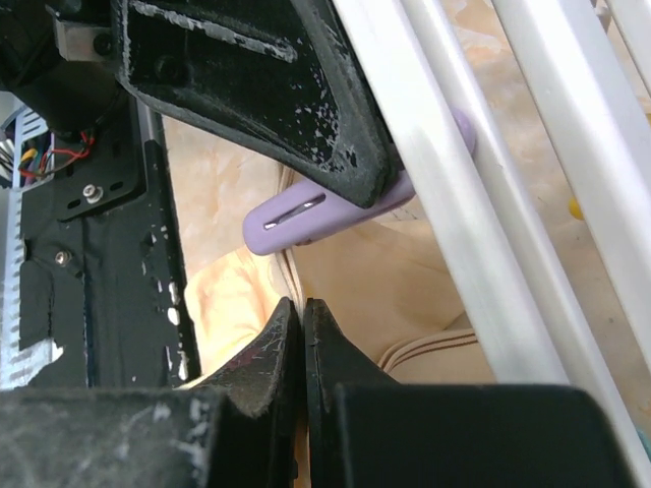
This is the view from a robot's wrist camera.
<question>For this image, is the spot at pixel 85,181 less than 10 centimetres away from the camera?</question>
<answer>No.</answer>
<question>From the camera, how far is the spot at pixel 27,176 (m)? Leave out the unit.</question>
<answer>0.344</answer>
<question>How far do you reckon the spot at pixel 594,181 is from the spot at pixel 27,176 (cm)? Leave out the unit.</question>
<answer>38.7</answer>
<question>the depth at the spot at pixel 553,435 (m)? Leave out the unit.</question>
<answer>0.032</answer>
